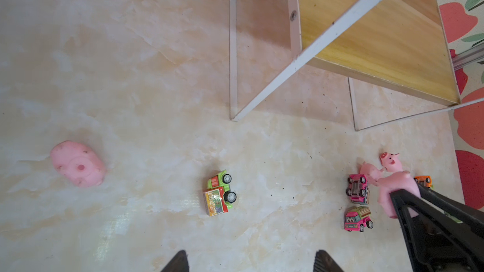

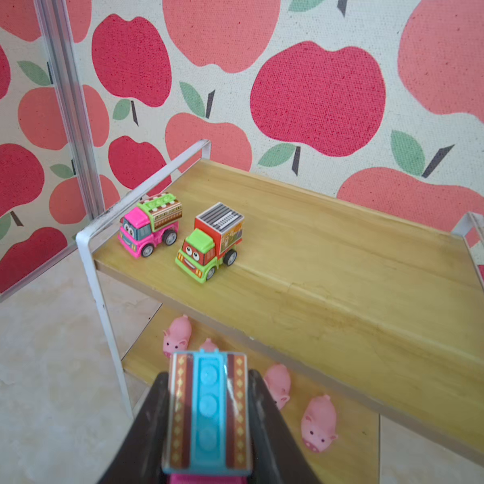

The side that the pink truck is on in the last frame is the left.
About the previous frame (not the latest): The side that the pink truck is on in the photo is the right.
